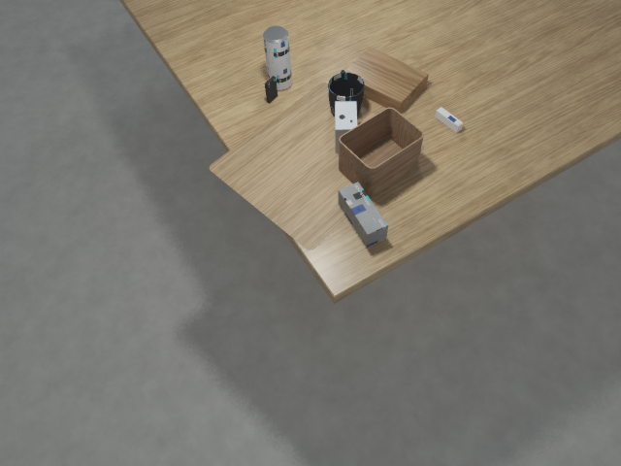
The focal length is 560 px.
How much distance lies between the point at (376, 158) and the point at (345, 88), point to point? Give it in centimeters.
18.4

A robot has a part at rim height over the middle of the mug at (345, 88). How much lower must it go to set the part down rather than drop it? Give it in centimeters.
6.7

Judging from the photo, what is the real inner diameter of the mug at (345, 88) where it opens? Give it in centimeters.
7.1

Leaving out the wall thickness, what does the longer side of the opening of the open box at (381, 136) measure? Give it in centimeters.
13.1

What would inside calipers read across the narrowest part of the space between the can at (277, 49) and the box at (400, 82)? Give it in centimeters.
10.9

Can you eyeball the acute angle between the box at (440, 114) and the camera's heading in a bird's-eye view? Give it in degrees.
37

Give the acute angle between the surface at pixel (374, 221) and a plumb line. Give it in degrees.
90

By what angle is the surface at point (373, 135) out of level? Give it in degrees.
90

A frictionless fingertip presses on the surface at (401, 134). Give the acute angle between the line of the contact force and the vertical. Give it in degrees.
90

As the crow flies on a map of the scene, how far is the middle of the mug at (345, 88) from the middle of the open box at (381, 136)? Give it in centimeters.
16.7

